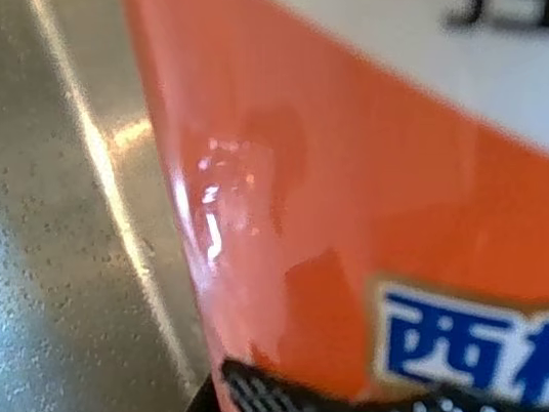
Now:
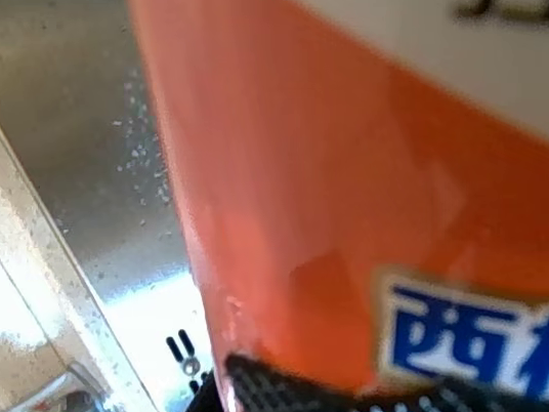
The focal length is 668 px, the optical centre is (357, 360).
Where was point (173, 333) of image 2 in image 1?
out of view
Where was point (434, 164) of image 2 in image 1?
moved
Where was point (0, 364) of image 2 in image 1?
out of view
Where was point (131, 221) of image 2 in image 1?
out of view
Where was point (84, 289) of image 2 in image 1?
out of view
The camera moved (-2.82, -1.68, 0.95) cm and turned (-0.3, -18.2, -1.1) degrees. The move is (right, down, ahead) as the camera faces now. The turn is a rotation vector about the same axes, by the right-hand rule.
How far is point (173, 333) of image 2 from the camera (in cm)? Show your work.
Same point in image 1: out of view, so can't triangulate
Depth by eye ≈ 39.7 cm
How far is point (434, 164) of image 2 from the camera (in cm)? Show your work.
Same point in image 1: it moved, so can't triangulate
Depth by eye ≈ 4.3 cm
